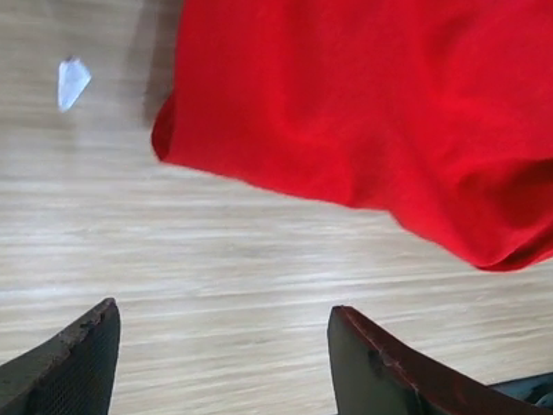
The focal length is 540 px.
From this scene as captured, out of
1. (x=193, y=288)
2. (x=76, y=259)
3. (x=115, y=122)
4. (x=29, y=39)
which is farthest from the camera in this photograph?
(x=193, y=288)

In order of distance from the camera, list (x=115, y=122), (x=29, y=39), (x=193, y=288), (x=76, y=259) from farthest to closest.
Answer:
(x=193, y=288) → (x=76, y=259) → (x=115, y=122) → (x=29, y=39)

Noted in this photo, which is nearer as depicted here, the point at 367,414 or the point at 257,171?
the point at 367,414

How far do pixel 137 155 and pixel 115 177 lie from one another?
0.011 metres

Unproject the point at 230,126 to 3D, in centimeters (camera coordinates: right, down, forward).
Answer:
(-1.5, -2.5, 17.2)

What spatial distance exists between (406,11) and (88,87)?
10.0 centimetres

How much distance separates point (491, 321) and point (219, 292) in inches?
8.34

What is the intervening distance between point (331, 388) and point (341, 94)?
0.216 meters

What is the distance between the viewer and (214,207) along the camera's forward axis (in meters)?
0.208

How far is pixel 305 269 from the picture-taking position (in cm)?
25.2

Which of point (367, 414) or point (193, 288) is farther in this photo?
point (193, 288)

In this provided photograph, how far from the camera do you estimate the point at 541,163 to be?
9.62 inches

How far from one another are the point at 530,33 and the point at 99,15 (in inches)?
5.74

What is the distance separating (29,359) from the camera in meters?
0.097

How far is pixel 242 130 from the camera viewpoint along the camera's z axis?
176mm

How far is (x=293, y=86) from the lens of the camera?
17.6cm

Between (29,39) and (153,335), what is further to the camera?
(153,335)

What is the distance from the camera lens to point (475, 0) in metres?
0.180

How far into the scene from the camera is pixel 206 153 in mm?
170

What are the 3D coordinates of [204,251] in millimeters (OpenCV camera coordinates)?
(-30, 18, 220)

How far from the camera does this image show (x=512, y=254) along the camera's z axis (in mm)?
254

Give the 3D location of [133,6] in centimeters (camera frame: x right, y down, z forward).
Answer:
(-4.0, -5.6, 15.1)

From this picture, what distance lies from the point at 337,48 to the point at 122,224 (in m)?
0.096
